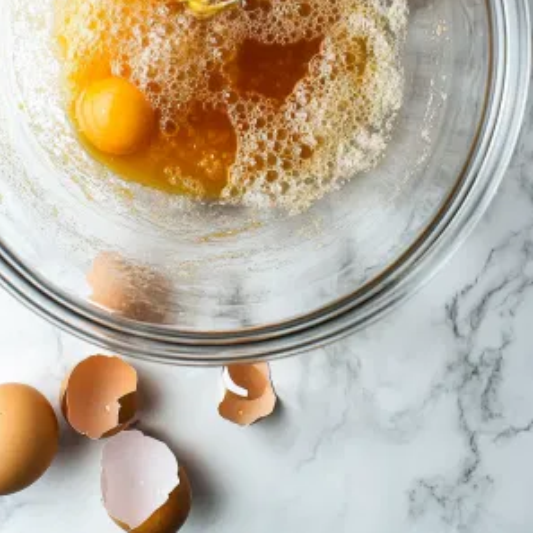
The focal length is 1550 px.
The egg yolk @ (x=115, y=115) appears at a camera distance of 26 inches.
